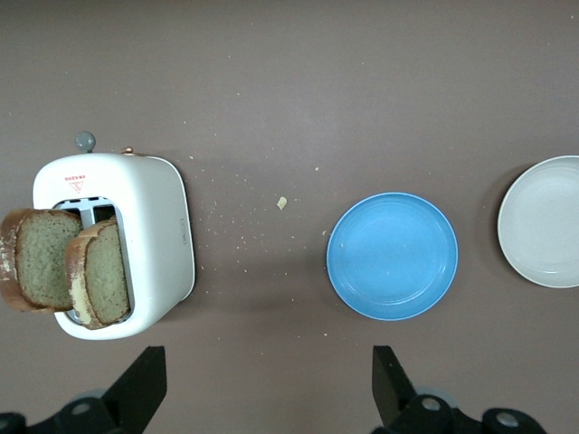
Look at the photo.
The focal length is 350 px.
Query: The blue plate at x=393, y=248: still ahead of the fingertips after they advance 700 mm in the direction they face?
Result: no
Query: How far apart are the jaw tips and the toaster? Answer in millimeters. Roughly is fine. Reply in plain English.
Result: Approximately 310 mm.
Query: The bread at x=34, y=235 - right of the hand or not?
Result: no
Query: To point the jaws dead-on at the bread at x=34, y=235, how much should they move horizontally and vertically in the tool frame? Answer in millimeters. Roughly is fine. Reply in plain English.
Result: Move 244 mm left and 32 mm up.
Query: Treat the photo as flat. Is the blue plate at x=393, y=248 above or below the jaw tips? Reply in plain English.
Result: The blue plate at x=393, y=248 appears above the jaw tips in the photo.
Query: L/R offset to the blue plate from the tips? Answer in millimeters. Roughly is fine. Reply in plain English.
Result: Close to 167 mm right.
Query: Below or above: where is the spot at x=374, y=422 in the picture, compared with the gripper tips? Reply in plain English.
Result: The spot at x=374, y=422 appears below the gripper tips in the picture.
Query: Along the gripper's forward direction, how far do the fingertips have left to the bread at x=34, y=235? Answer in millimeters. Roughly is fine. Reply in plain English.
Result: Estimated 181 mm.
